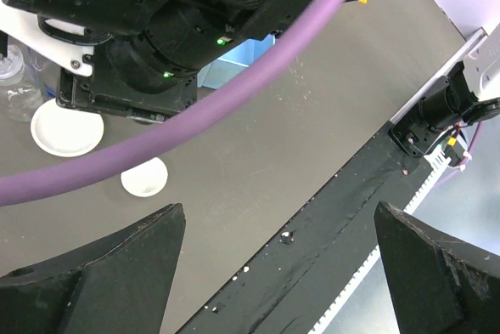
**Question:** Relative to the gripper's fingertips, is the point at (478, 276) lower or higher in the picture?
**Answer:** lower

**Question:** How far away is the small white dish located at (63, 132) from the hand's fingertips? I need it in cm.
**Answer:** 30.9

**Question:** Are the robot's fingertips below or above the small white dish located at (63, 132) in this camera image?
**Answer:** below

